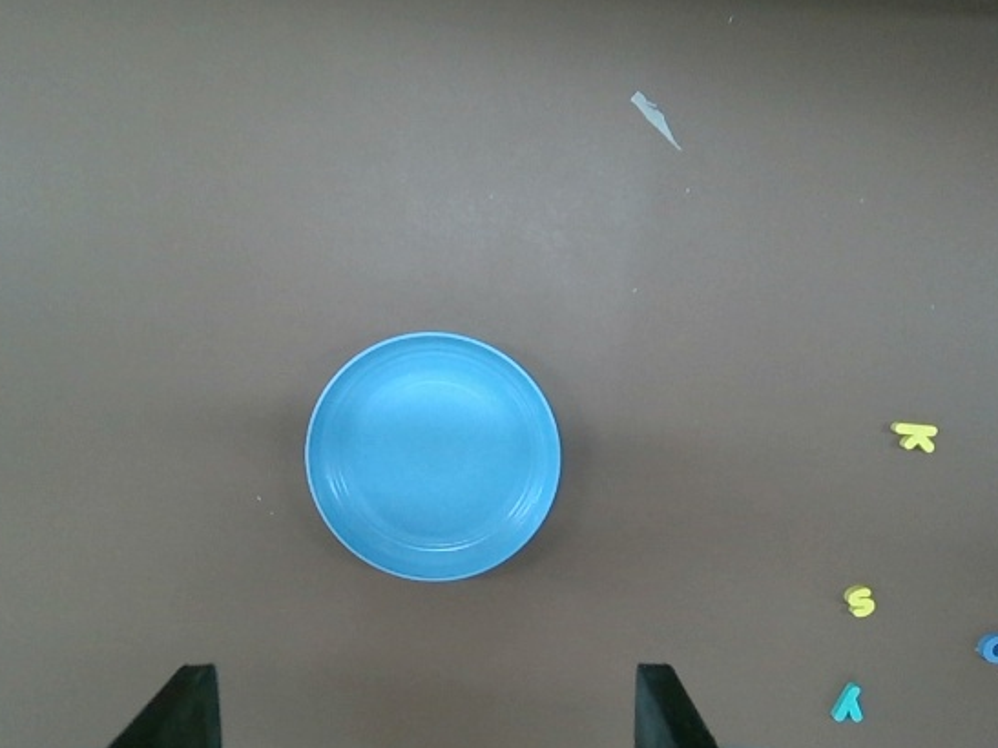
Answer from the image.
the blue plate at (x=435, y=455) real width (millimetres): 196
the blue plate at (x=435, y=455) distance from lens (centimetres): 57
